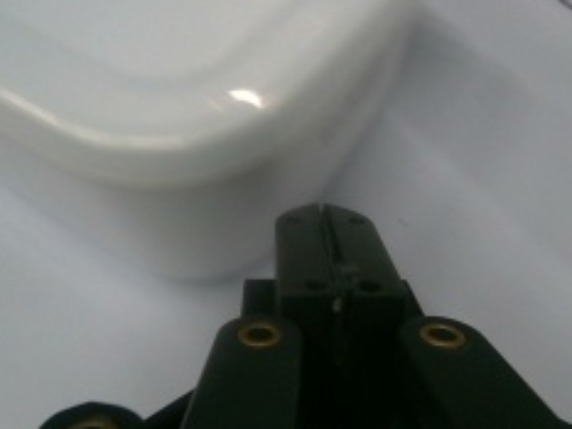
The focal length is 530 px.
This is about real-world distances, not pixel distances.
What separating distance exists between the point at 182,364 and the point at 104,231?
0.042 meters

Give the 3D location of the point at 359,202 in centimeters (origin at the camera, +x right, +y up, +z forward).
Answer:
(2.0, 0.3, 14.6)

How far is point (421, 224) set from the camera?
14.4cm

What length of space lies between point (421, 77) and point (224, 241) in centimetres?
8.4

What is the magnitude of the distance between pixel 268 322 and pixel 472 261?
81mm

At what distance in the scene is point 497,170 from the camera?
6.04 inches

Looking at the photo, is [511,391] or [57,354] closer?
[511,391]

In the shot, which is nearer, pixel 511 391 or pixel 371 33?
pixel 511 391

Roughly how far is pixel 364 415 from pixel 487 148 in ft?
0.339

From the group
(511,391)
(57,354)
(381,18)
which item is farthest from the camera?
(381,18)

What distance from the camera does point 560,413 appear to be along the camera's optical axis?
0.121m

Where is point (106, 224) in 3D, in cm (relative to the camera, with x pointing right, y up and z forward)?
(-4.8, -0.3, 13.9)

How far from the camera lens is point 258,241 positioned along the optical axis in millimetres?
131

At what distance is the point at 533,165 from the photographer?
15.5 centimetres

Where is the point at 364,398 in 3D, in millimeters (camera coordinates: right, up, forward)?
(12, -27, 79)

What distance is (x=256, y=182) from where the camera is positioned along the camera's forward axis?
138mm

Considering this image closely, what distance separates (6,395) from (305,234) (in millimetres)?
80

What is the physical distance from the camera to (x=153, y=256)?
0.444 feet

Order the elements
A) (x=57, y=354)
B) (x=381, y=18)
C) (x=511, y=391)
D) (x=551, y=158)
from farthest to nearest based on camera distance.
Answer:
1. (x=381, y=18)
2. (x=551, y=158)
3. (x=57, y=354)
4. (x=511, y=391)

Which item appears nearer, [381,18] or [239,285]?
[239,285]

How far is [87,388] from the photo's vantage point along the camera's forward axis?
119mm

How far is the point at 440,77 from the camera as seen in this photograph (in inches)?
6.72

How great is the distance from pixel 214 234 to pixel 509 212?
80mm
